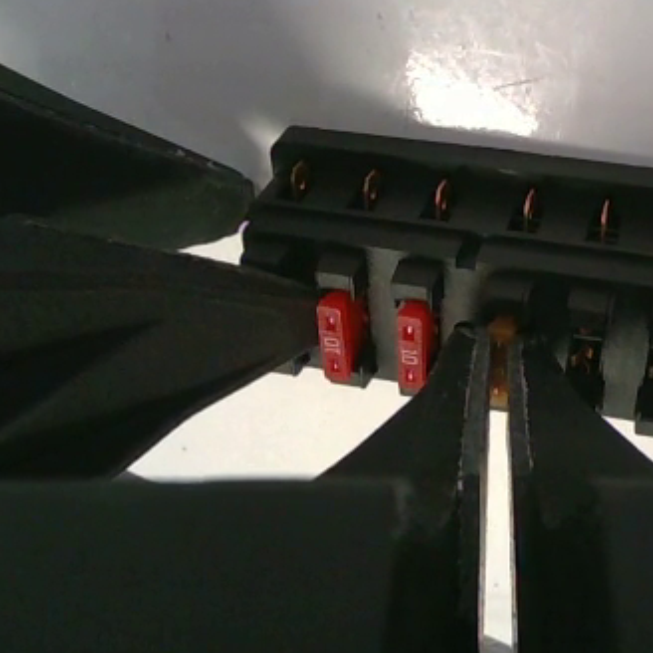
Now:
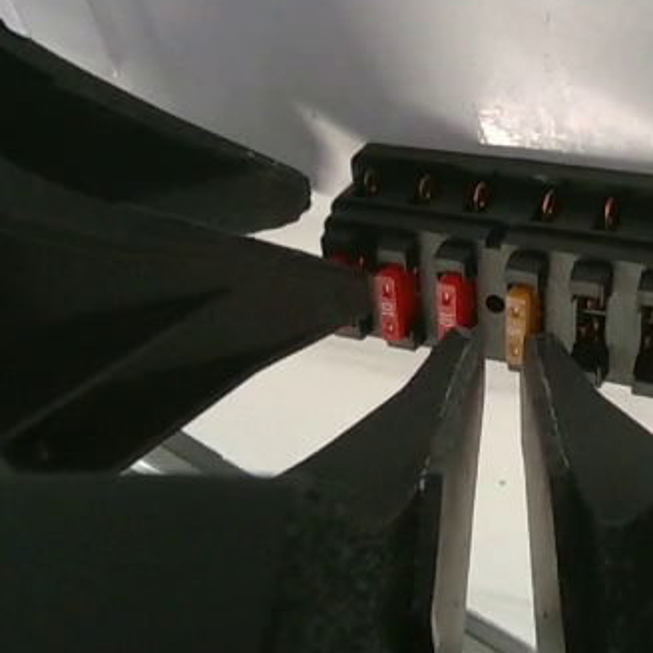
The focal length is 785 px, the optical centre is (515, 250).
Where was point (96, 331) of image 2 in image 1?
moved
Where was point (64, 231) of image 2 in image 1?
moved
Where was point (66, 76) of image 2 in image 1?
moved
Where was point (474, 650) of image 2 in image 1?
hidden
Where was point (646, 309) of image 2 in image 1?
moved
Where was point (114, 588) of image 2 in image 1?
on the gripper
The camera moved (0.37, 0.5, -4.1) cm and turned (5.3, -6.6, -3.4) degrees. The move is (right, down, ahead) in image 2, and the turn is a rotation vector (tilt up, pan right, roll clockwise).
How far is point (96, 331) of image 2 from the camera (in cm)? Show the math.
Match in image 1: it moved, so can't triangulate
Depth by eye ≈ 15.3 cm
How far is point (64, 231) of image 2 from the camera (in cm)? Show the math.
Match in image 1: it moved, so can't triangulate
Depth by eye ≈ 13.2 cm
